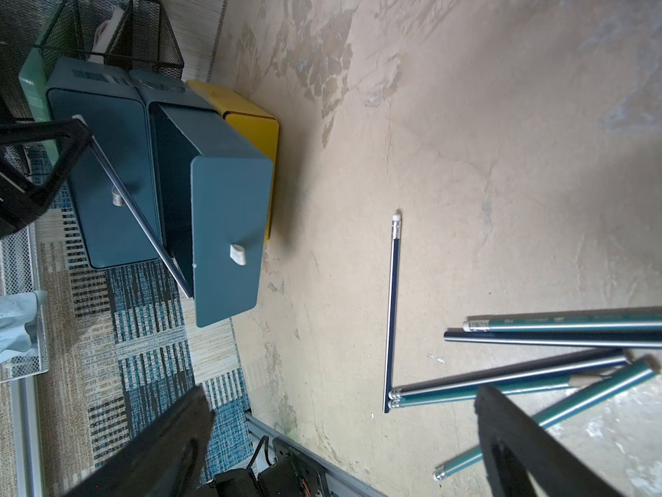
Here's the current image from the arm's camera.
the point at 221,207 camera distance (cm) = 25
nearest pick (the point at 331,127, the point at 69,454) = point at 331,127
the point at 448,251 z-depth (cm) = 21
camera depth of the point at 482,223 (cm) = 18
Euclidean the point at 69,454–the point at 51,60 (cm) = 68
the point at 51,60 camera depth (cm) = 41
